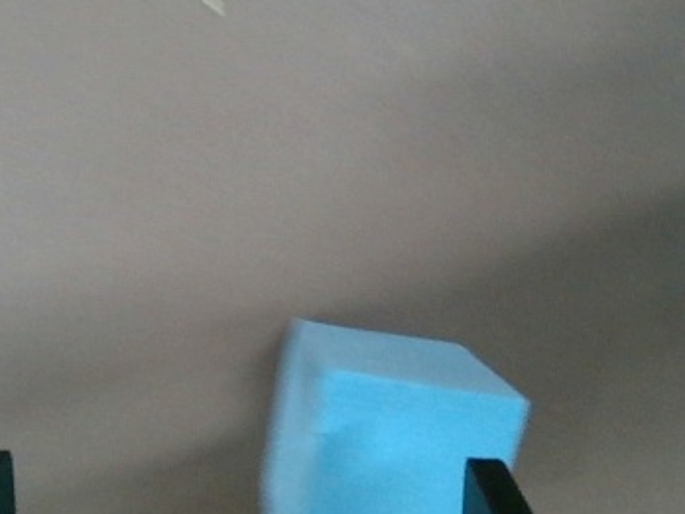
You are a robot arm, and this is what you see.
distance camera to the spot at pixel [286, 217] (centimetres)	25.2
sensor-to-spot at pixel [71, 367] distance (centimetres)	24.2
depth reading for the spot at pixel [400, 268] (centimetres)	26.2
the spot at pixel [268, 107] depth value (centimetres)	24.7
